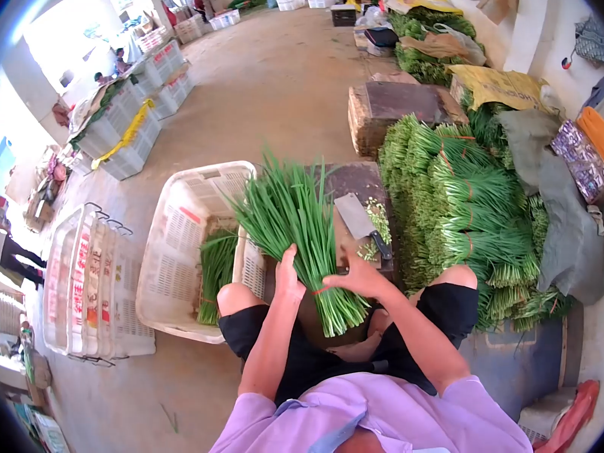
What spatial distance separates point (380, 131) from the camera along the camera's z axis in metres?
1.05

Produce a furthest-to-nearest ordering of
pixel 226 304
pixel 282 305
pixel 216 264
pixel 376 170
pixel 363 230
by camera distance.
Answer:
pixel 216 264 > pixel 376 170 > pixel 363 230 > pixel 226 304 > pixel 282 305

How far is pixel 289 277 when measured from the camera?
508mm

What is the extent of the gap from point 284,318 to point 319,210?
0.26m

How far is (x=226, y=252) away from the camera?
101.5cm

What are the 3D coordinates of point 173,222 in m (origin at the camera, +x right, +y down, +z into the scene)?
(-0.602, -0.021, 0.967)

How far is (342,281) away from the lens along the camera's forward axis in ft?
1.56

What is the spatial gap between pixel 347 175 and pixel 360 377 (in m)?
0.69

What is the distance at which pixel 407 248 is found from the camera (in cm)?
86.9

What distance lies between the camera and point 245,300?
0.55 metres

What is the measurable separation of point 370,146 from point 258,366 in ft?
3.67

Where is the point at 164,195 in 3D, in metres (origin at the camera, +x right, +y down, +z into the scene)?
(-0.624, -0.142, 0.914)

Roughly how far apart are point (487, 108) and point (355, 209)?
3.079ft

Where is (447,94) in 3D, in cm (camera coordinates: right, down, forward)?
(85.3, -79.6, 101.4)

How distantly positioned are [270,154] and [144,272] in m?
0.69

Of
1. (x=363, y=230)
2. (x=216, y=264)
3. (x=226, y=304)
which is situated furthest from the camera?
(x=216, y=264)

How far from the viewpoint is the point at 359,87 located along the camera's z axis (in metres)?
1.07

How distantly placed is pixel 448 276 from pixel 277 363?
44.6 cm

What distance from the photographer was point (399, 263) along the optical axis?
936mm

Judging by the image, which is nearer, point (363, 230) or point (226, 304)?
point (226, 304)

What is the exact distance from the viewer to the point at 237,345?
493mm

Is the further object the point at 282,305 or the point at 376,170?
the point at 376,170
